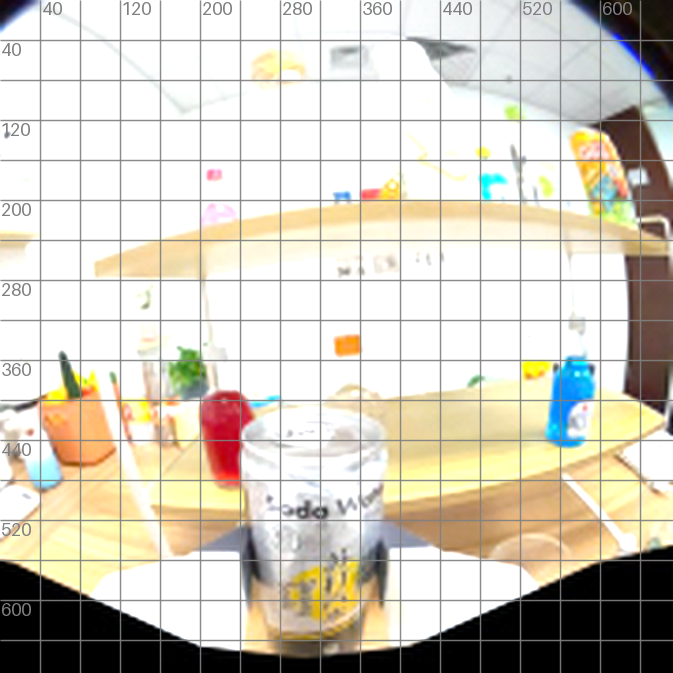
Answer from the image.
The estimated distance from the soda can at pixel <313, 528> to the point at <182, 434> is sixty-one centimetres.
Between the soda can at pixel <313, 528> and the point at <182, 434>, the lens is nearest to the soda can at pixel <313, 528>.
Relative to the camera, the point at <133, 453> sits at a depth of fifty-eight centimetres.
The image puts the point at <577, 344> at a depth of twenty centimetres.
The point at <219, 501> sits nineteen centimetres from the camera.
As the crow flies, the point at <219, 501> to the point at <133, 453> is fifty-six centimetres.
